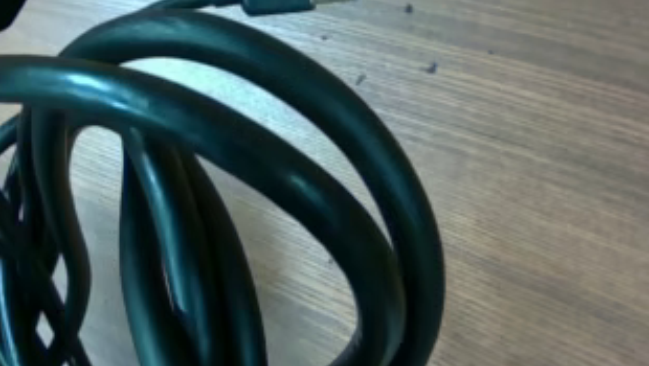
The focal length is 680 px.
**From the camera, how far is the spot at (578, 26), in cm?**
Estimated at 33.9cm.

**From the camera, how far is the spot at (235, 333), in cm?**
Estimated at 9.4cm.

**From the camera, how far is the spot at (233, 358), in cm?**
Estimated at 9.3cm.

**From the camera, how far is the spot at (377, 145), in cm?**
Estimated at 9.9cm.

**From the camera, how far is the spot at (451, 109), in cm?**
Estimated at 35.1cm.

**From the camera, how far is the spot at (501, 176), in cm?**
Estimated at 33.8cm.

